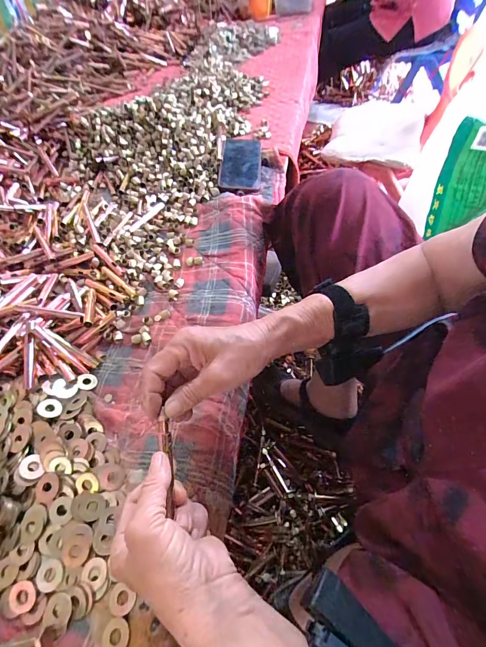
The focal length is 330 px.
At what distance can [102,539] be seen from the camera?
0.314 m

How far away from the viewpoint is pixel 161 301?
47.6 centimetres

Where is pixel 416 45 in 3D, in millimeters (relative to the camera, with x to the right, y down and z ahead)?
(661, -1063, 1288)

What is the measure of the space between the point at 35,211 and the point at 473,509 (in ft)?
2.419

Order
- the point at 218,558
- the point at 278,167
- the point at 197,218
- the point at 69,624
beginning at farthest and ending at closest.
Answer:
the point at 278,167, the point at 197,218, the point at 69,624, the point at 218,558

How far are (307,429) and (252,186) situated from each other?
48.6 cm

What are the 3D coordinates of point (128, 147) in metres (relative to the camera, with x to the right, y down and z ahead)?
(-0.228, -0.351, 0.660)

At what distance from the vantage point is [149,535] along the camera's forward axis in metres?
0.223

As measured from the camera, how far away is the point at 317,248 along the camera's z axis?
1.599 feet

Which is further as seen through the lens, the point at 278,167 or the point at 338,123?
the point at 338,123

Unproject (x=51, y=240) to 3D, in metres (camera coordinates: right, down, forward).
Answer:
(-0.318, -0.138, 0.549)

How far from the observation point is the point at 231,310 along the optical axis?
454 mm

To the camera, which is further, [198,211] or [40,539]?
[198,211]

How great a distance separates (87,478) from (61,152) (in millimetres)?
682

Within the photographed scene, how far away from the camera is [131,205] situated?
1.933 feet

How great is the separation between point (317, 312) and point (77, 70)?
0.961m

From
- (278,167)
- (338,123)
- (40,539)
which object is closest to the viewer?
(40,539)

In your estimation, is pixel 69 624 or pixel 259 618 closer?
pixel 259 618

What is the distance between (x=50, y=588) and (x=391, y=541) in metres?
0.321

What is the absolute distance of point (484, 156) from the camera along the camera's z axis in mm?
593

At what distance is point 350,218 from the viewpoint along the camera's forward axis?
44.7 cm

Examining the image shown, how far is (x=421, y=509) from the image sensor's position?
0.299m

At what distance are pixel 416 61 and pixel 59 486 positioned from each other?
66.69 inches
